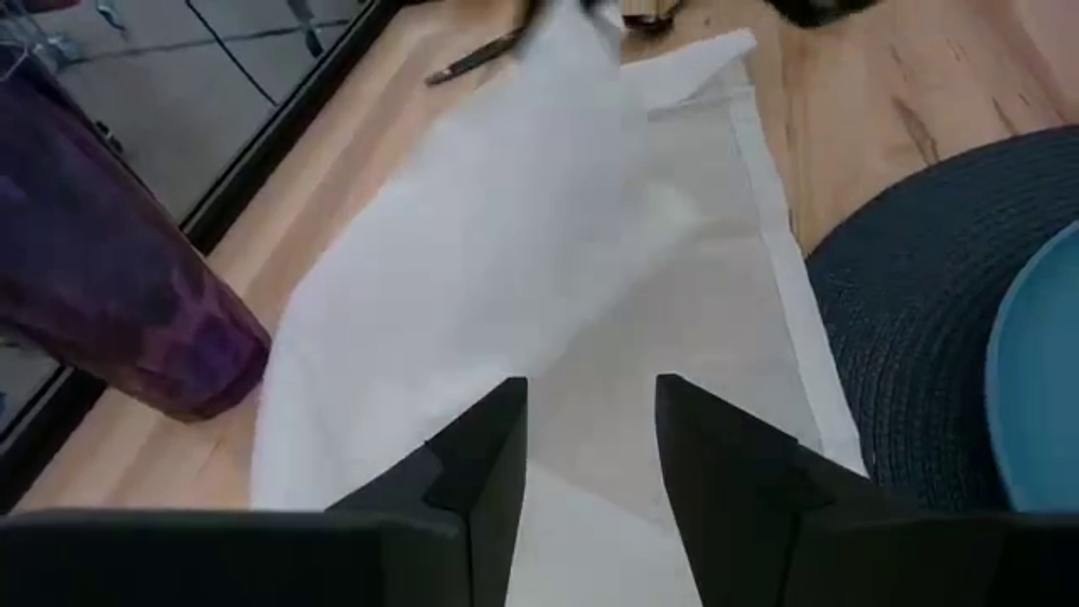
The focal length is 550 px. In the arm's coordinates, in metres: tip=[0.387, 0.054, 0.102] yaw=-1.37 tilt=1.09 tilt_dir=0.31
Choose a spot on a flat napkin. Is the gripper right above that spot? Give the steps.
Flat napkin: at (557, 253)
Going straight down, the gripper lands at: (640, 568)
Offset right in the image ≈ -0.024 m
Offset up in the image ≈ 0.156 m
Image right, in the arm's axes = (cos(yaw), sin(yaw)) = (cos(-1.37), sin(-1.37)) = (0.199, -0.980)
Image up, in the arm's axes = (-sin(yaw), cos(yaw)) = (0.980, 0.199)
Move = offset right · image right + offset up · image up = -0.024 · (0.199, -0.980) + 0.156 · (0.980, 0.199) = (0.148, 0.055) m
Target = tip + move = (0.387, 0.054) + (0.148, 0.055) = (0.535, 0.109) m
Distance to move = √(0.148² + 0.055²) = 0.158 m
Lined up (within 0.02 m)? 0.158 ≥ 0.02, so no
